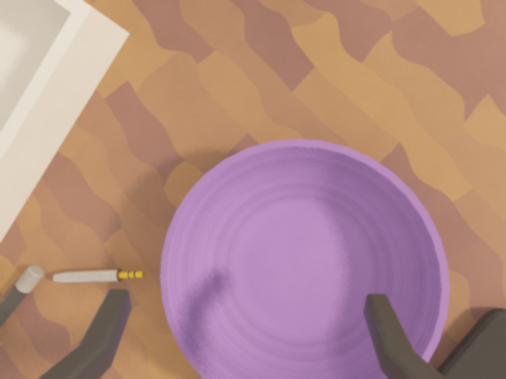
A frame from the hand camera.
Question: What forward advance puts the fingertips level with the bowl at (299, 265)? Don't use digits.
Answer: Five centimetres.

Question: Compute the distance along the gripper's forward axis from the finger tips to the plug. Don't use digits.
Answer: Six centimetres.

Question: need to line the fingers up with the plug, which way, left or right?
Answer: Left.

